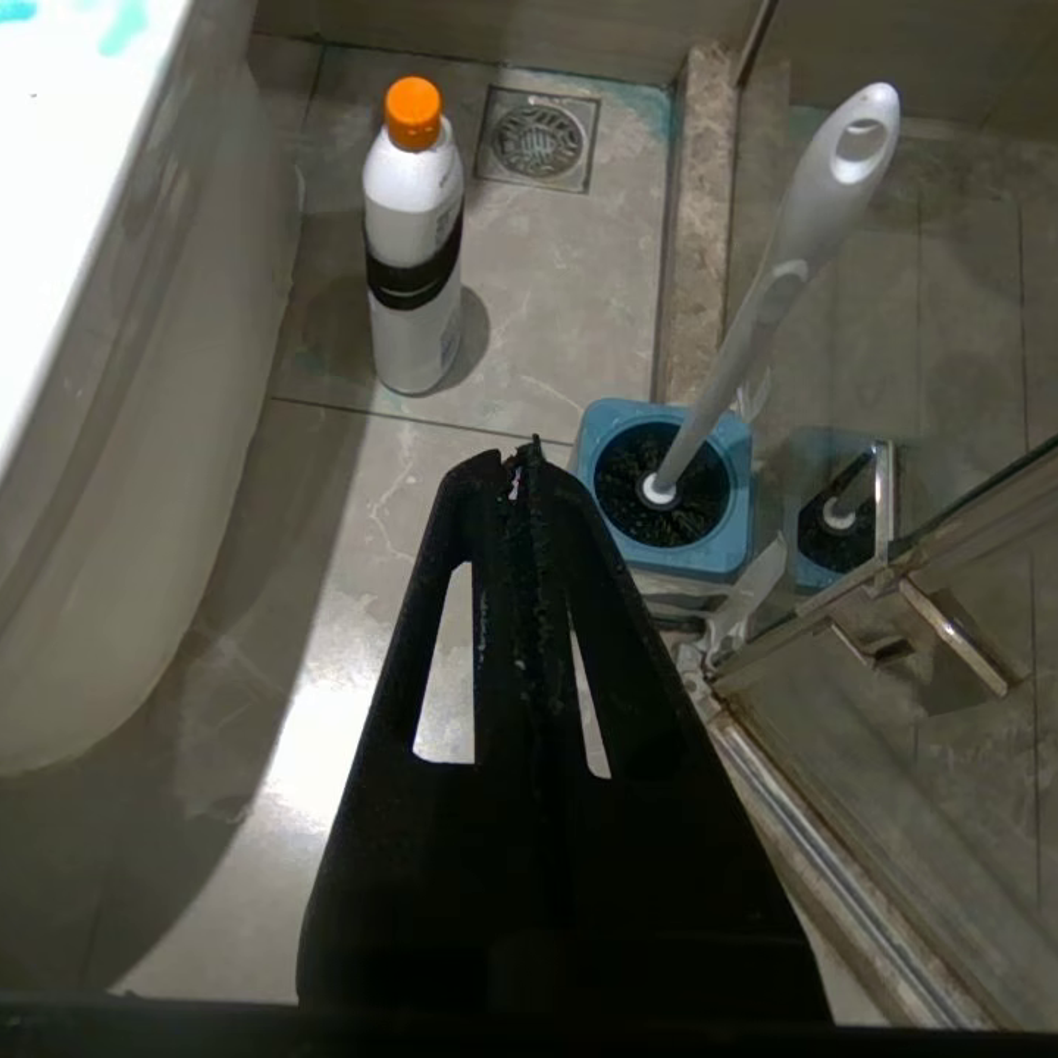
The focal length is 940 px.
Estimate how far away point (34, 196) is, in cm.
33.2
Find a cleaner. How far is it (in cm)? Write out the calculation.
Position in the image: (415, 237)
Edges: (363, 235), (462, 235)
Size in the image = 462 − 363 = 99 px
True size ≈ 6.3 cm
Depth = focal length × true size ÷ size in the image = 940 × 6.3 ÷ 99 = 59.8 cm
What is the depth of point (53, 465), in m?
0.34
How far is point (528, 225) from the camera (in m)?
0.81
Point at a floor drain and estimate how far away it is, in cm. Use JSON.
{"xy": [540, 138], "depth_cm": 84.2}
